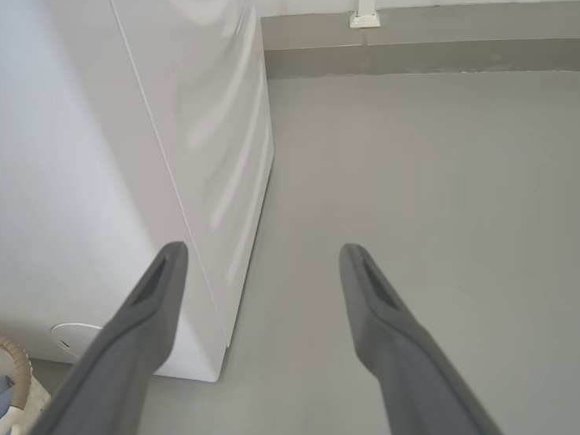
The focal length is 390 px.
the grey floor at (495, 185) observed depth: 25.5 in
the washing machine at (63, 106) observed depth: 7.0 in
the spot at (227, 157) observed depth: 16.2 in
